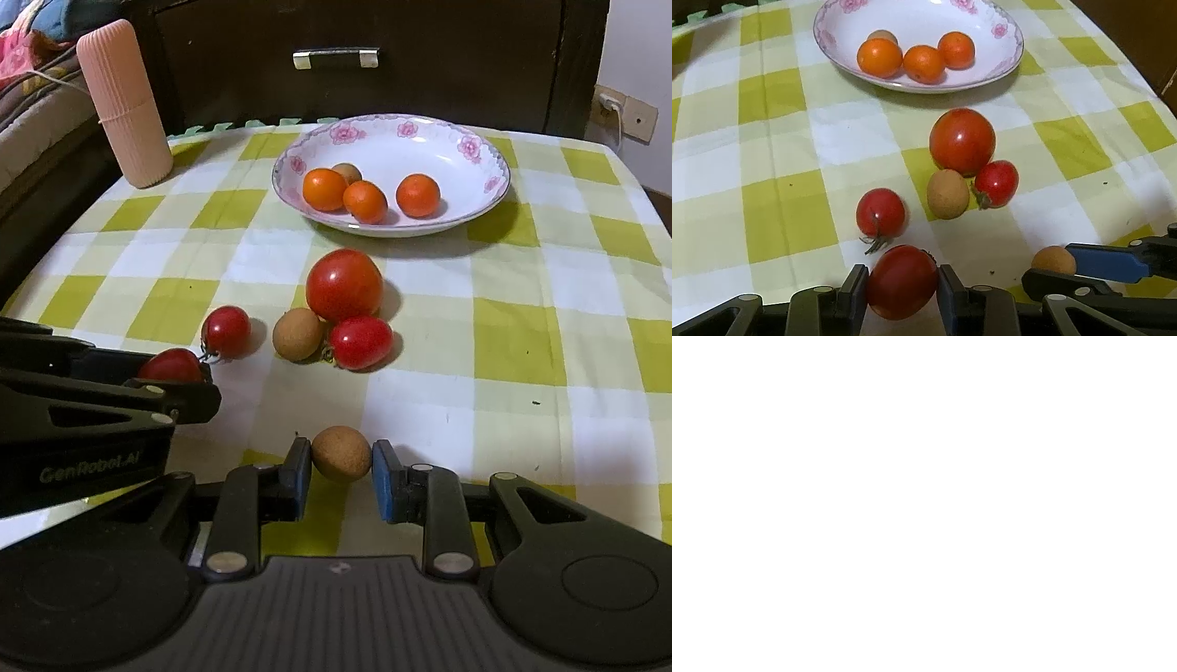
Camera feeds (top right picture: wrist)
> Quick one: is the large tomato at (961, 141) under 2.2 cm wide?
no
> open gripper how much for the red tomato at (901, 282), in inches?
1.1
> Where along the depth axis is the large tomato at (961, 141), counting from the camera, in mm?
208
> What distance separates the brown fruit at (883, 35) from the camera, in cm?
26.7
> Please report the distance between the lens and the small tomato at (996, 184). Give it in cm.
20.9
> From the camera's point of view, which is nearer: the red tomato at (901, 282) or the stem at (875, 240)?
red tomato
